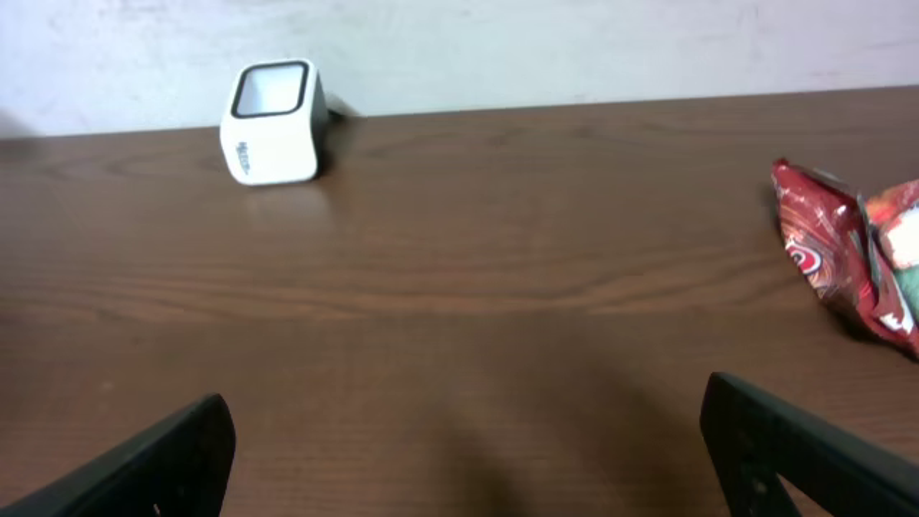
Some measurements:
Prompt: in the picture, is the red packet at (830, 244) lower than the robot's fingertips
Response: no

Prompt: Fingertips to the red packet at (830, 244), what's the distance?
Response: 331 millimetres

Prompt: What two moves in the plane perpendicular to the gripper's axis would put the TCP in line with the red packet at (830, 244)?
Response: 249 millimetres right; 49 millimetres down

